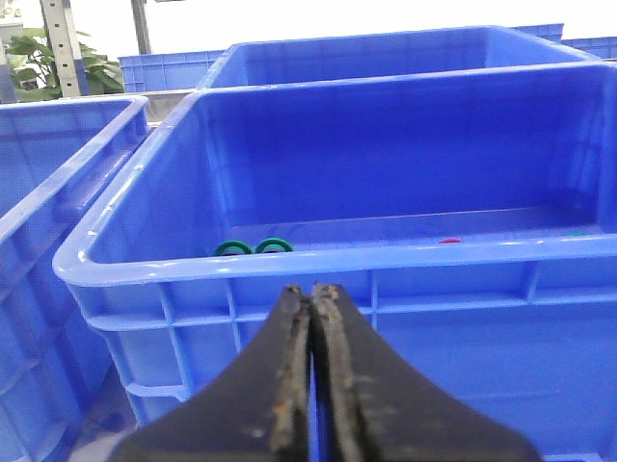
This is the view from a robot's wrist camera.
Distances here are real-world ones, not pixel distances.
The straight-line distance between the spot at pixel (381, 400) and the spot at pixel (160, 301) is 6.5 in.
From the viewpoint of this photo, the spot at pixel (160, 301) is 8.3 in away.
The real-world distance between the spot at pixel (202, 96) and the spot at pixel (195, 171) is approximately 3.5 in.
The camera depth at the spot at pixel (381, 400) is 2.6 in.
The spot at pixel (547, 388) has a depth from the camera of 9.6 in.
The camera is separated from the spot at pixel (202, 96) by 18.6 in.
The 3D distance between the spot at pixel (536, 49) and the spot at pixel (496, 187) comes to 8.4 in.
